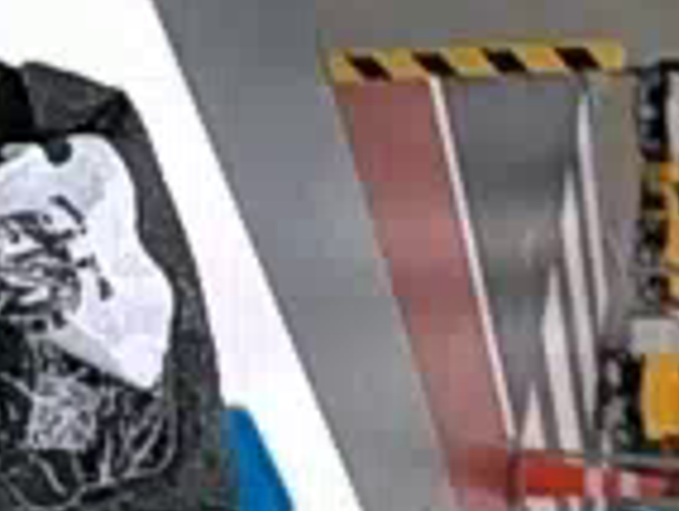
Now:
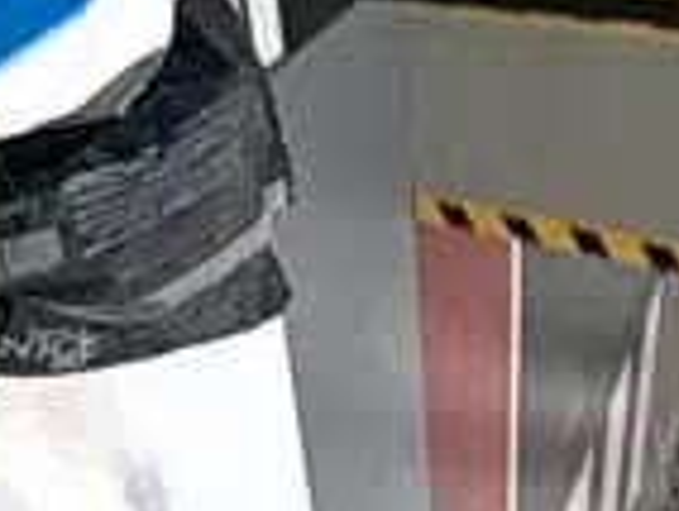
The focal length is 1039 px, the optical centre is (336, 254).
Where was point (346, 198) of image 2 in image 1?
[257, 74]
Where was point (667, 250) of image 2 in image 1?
[579, 50]
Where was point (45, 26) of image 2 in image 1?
out of view
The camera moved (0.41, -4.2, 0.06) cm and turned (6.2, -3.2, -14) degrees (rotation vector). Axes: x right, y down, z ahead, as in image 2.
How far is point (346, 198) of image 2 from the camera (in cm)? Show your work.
Same point in image 1: (257, 74)
Lens distortion: small
With the camera's turn undone = (257, 74) rotated by (-6.2, 3.2, 14) degrees = (347, 181)
Parallax in y = 181 - 198 = -17 px
Pixels from centre = 181 - 254 = -73 px
Depth = (focal length × move down - pixels from centre × move ahead) / parallax = (1039 × (-4.2) - (-73) × 0.06) / (-17) = (-4363.8 - (-4.38)) / (-17) = -4359.42 / (-17) = 256.4 cm
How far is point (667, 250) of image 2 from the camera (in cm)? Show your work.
Same point in image 1: (579, 50)
Lens distortion: small
With the camera's turn undone = (579, 50) rotated by (-6.2, 3.2, 14) degrees = (666, 233)
Parallax in y = 233 - 250 = -17 px
Pixels from centre = 233 - 254 = -21 px
Depth = (focal length × move down - pixels from centre × move ahead) / parallax = (1039 × (-4.2) - (-21) × 0.06) / (-17) = (-4363.8 - (-1.26)) / (-17) = -4362.54 / (-17) = 256.6 cm
